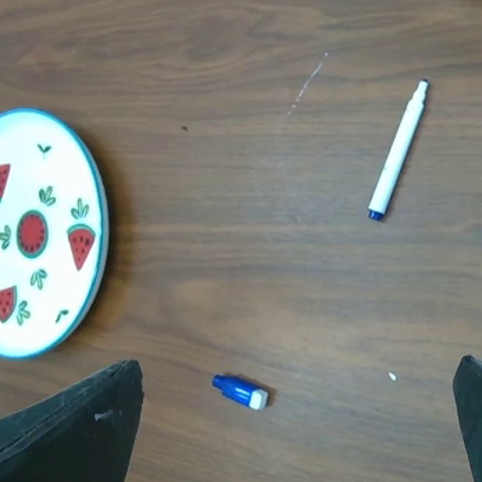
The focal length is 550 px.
Input: Would you need to subtract from the watermelon-patterned plate near [22, 227]'s x-coordinate to reach the centre's x? Answer in JSON.
Output: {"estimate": "no"}
Input: If every pixel's y were replaced by height minus y, which side would the watermelon-patterned plate near [22, 227] land on, right or left? Answer in JSON.
Output: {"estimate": "left"}
